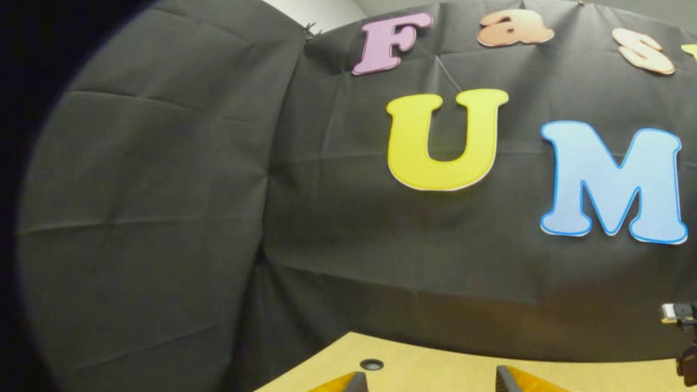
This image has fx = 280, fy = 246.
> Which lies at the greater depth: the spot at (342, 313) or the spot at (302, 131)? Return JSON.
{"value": "spot at (302, 131)"}
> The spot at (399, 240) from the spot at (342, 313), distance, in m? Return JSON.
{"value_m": 0.321}
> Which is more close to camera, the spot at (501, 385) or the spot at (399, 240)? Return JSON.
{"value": "spot at (501, 385)"}
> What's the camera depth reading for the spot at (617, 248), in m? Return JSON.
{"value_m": 0.406}
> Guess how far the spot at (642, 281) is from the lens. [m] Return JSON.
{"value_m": 0.343}
